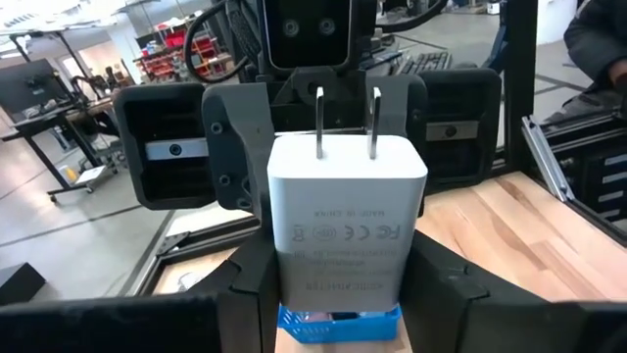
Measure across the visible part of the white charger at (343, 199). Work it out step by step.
Physical span: about 3.5 cm
Endpoints: (270, 199), (420, 199)
Apparent span = 420 - 270 = 150 px
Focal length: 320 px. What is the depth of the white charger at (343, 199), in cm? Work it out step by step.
Depth = focal length * physical span / apparent span = 320 * 3.5 / 150 = 7.5 cm
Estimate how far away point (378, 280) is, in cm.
8.5
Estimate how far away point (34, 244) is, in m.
2.84
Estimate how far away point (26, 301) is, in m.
2.14
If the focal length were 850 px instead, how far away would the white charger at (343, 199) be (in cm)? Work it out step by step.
Depth = focal length * physical span / apparent span = 850 * 3.5 / 150 = 19.8 cm
